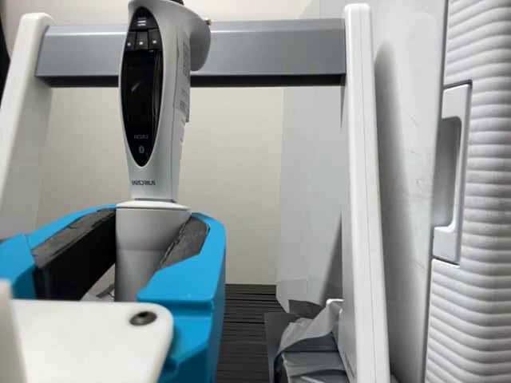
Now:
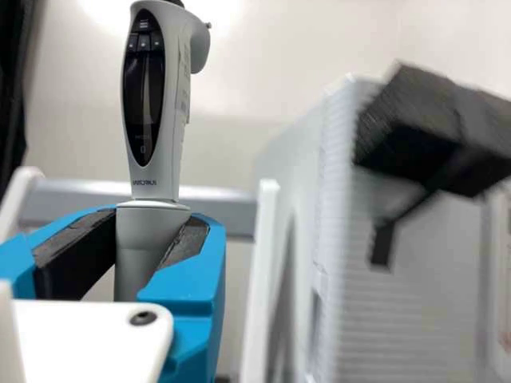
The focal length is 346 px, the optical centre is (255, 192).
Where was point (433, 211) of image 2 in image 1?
out of view
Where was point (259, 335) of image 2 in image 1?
[368, 184]
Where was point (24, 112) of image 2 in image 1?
[2, 27]
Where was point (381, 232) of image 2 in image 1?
out of view
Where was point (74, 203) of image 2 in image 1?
[104, 51]
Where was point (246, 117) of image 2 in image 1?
[255, 18]
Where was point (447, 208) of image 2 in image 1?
out of view
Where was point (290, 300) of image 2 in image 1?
[387, 154]
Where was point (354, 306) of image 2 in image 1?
out of view
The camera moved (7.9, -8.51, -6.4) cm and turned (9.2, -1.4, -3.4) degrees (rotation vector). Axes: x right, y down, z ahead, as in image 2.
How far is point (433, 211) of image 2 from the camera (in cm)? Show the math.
Match in image 1: out of view, so can't triangulate
Depth by eye ≈ 27.2 cm
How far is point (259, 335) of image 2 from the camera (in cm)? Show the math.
Match in image 1: (368, 184)
Lens distortion: small
With the camera's turn undone = (368, 184) rotated by (-9.2, 1.4, 3.4) degrees = (377, 247)
Disparity in x = 377 − 259 = 118 px
Pixels from centre = 377 − 255 = 122 px
Depth = (focal length × move right − pixels from centre × move ahead) / disparity = (346 × 7.9 − 122 × (-6.4)) / 118 = (2733.4 − (-780.8)) / 118 = 3514.2 / 118 = 29.8 cm
